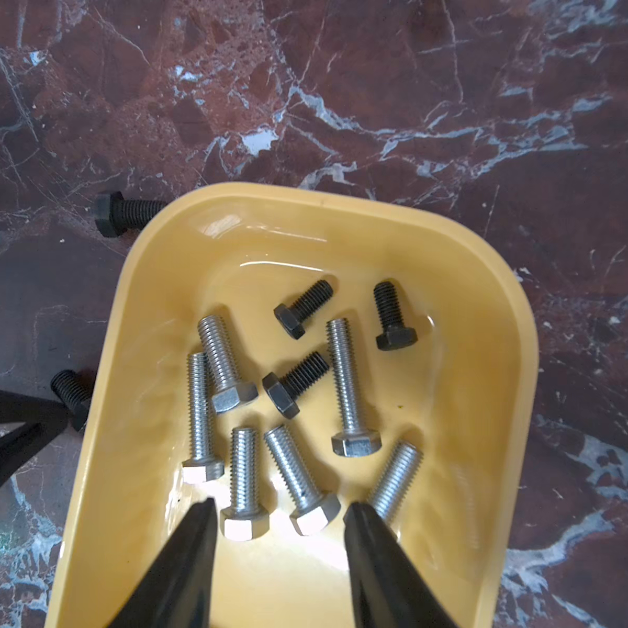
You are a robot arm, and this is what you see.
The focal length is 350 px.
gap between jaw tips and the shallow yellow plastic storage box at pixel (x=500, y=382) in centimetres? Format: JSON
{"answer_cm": 9.5}

